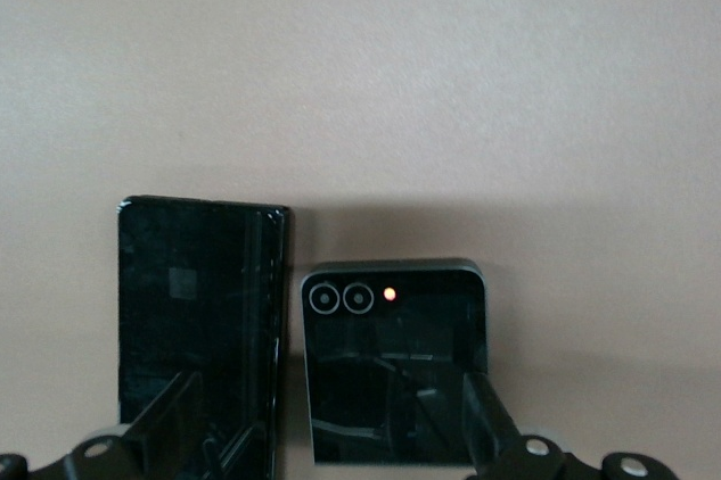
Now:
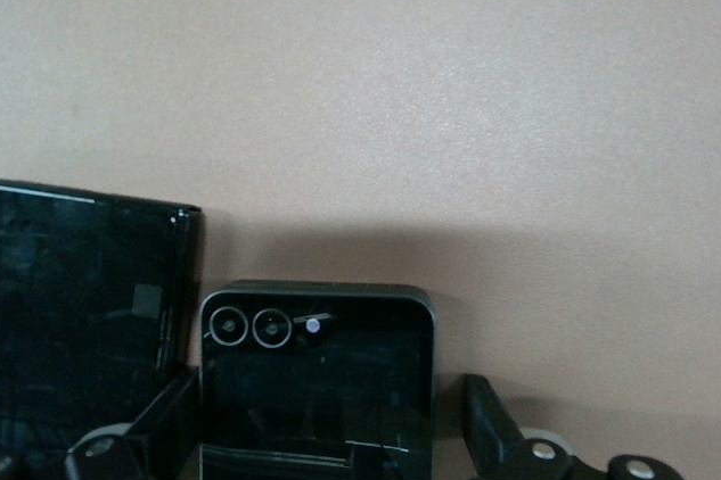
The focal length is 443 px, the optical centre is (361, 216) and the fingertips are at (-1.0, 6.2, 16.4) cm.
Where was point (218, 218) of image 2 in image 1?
[303, 214]
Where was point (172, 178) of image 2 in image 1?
[263, 184]
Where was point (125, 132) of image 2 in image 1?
[223, 150]
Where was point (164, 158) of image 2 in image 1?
[256, 169]
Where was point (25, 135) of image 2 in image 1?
[144, 159]
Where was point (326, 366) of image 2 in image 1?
[402, 325]
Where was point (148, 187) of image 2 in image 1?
[245, 192]
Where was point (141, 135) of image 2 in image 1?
[236, 152]
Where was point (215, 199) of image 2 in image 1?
[300, 199]
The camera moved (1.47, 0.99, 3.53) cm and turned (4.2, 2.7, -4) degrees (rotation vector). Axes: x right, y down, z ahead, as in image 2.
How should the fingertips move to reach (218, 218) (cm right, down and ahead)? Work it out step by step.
In image 1: (303, 214)
Lens distortion: small
With the camera's turn undone = (303, 214) rotated by (-4.2, -2.7, 4) degrees = (281, 242)
Disparity in x = 281 − 218 = 63 px
Pixels from centre = 281 − 361 = -80 px
Depth = (focal length × move right − pixels from centre × move ahead) ÷ disparity = (443 × 1.47 − (-80) × 3.53) ÷ 63 = (651.21 − (-282.4)) ÷ 63 = 933.61 ÷ 63 = 14.8 cm
Right of the camera = (x − centre x) × depth ÷ focal length = (218 − 361) × 14.8 ÷ 443 = -4.8 cm
Down from the camera = (y − centre y) × depth ÷ focal length = (218 − 216) × 14.8 ÷ 443 = 0.1 cm
Offset = (right, down, depth) − fingertips = (-4.8, 0.1, 14.8) − (-1.0, 6.2, 16.4) = (-3.8, -6.1, -1.6) cm
Between the fingers? no
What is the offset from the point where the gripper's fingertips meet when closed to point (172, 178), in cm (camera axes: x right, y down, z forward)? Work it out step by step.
In image 1: (263, 184)
Lens distortion: small
With the camera's turn undone = (263, 184) rotated by (-4.2, -2.7, 4) degrees = (243, 209)
Disparity in x = 243 − 172 = 71 px
Pixels from centre = 243 − 361 = -118 px
Depth = (focal length × move right − pixels from centre × move ahead) ÷ disparity = (443 × 1.47 − (-118) × 3.53) ÷ 71 = (651.21 − (-416.54)) ÷ 71 = 1067.75 ÷ 71 = 15.0 cm
Right of the camera = (x − centre x) × depth ÷ focal length = (172 − 361) × 15.0 ÷ 443 = -6.4 cm
Down from the camera = (y − centre y) × depth ÷ focal length = (178 − 216) × 15.0 ÷ 443 = -1.3 cm
Offset = (right, down, depth) − fingertips = (-6.4, -1.3, 15.0) − (-1.0, 6.2, 16.4) = (-5.4, -7.5, -1.4) cm
Between the fingers? no
